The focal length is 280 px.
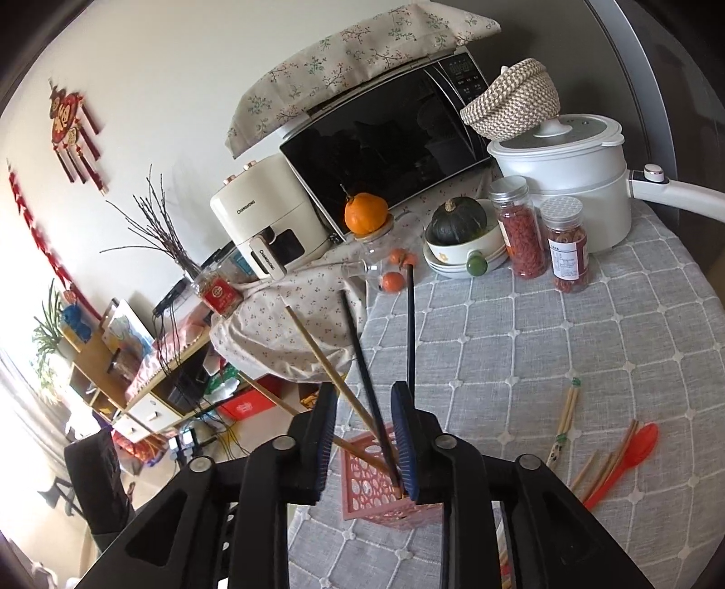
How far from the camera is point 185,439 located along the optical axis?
3.416 feet

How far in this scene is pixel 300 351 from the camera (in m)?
0.757

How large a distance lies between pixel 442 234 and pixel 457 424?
29.8 centimetres

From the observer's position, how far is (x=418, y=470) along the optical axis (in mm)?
70

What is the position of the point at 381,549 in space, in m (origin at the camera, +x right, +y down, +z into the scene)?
(0.018, 0.239, 0.216)

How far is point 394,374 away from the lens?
39.4 cm

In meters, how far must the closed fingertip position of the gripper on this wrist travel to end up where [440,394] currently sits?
0.228

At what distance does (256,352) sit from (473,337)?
584 mm

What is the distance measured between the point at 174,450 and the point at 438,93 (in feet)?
5.571

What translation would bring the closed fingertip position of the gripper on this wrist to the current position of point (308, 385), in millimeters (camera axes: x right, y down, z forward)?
(-167, 161, 673)

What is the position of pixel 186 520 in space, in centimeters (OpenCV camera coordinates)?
(-4.2, 4.7, 4.2)

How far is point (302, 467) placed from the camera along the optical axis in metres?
0.070

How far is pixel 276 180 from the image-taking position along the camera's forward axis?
22.56 inches

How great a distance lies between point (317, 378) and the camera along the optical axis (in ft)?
2.556

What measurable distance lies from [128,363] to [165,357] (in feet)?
1.430

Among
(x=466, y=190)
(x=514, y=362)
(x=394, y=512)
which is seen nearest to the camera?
(x=394, y=512)

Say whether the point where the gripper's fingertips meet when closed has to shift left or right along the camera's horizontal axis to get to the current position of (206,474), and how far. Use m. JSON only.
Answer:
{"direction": "left", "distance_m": 0.045}

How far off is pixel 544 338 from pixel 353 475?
10.50 inches

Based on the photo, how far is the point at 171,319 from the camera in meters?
0.875

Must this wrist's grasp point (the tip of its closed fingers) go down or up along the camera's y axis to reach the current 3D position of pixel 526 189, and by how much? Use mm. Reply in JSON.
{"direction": "up", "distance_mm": 202}

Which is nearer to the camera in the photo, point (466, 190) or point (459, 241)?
point (459, 241)

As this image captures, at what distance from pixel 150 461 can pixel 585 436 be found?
217.2 cm

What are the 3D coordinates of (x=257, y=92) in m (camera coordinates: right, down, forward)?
(-0.201, -0.424, 0.366)

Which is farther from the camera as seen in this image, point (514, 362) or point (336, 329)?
point (336, 329)

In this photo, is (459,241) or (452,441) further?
(459,241)

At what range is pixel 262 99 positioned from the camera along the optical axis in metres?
0.373

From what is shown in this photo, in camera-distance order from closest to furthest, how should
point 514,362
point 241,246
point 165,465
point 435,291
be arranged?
point 514,362, point 435,291, point 241,246, point 165,465
